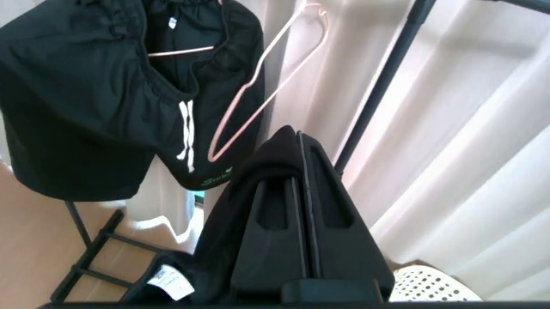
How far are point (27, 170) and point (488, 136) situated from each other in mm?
983

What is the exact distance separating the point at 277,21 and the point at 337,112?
0.267 m

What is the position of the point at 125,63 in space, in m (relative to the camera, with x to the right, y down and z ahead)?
(-0.228, -0.138, 0.427)

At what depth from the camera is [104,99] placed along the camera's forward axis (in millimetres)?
441

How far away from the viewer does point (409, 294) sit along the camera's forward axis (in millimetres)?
1156

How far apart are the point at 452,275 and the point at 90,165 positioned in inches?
48.47

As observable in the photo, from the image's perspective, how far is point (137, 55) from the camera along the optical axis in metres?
0.430

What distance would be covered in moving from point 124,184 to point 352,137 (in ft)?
1.625

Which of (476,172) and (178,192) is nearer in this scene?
(476,172)

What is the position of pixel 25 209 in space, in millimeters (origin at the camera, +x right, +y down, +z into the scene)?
(-1093, 246, 1217)

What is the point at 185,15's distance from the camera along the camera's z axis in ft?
1.636

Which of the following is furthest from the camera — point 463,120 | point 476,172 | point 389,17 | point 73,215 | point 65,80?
point 73,215

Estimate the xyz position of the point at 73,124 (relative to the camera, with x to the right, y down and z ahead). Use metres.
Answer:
(-0.332, -0.049, 0.459)

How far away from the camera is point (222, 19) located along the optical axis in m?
0.511

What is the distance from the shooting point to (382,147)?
0.801m

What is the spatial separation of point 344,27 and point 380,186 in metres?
0.483

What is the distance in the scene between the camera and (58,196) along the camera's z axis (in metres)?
0.567

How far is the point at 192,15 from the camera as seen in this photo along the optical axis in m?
0.496

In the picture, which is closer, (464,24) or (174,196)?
(464,24)

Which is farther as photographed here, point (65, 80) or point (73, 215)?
point (73, 215)

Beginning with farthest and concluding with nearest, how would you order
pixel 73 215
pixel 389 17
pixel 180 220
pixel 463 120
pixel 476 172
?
pixel 180 220 > pixel 73 215 > pixel 476 172 > pixel 463 120 > pixel 389 17

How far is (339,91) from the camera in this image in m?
0.683

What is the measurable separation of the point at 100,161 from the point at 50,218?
37.70 inches
